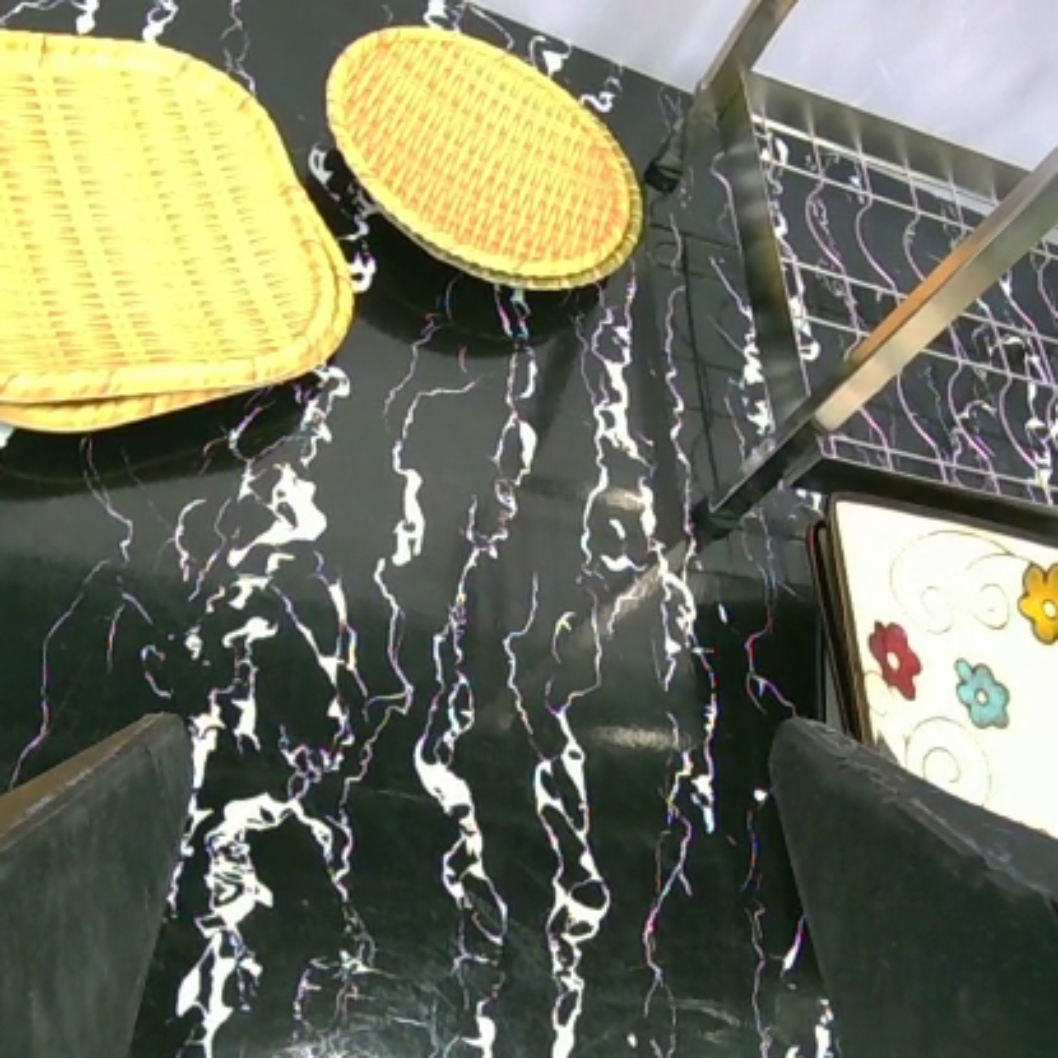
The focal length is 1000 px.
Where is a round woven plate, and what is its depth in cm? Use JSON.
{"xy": [475, 151], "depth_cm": 55.6}
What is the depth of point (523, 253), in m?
0.53
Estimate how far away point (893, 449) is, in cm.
61.4
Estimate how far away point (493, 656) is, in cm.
45.4
